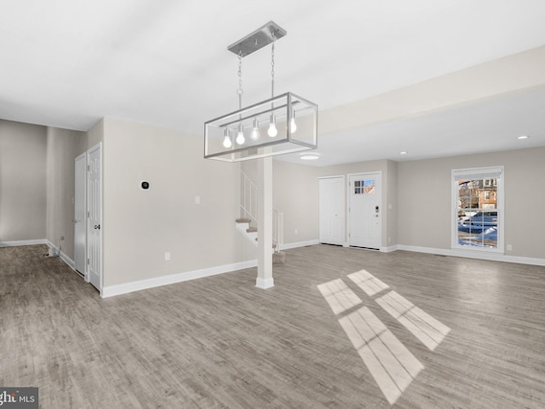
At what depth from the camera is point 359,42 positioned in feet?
7.09

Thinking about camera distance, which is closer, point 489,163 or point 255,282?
point 255,282

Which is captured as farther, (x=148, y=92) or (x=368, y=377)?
(x=148, y=92)

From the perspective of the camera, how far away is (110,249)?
4.08m

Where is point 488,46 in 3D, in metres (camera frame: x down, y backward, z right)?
(-1.23, -2.19, 1.67)

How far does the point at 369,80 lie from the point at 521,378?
2.77 meters

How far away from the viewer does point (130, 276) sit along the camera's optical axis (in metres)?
4.28

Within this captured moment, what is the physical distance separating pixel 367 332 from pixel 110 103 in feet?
12.9

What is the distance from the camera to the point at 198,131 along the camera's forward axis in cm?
485

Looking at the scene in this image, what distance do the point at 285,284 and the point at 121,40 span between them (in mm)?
3730

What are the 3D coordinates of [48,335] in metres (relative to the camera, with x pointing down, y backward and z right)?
(1.29, -2.88, -2.20)

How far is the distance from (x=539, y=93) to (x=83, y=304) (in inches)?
233

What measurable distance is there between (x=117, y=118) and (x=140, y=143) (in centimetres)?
44

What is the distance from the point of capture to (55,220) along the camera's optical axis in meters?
7.62

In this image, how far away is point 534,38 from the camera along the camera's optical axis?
6.81 feet

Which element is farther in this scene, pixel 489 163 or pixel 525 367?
pixel 489 163

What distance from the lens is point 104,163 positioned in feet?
13.3

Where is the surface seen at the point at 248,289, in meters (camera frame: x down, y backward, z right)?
(1.28, -4.32, -0.36)

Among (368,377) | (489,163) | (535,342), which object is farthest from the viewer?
(489,163)

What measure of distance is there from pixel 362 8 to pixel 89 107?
11.3ft

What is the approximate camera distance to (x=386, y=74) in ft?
8.80

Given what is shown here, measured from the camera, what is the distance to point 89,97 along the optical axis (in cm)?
333

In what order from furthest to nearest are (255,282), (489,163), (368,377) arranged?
(489,163)
(255,282)
(368,377)
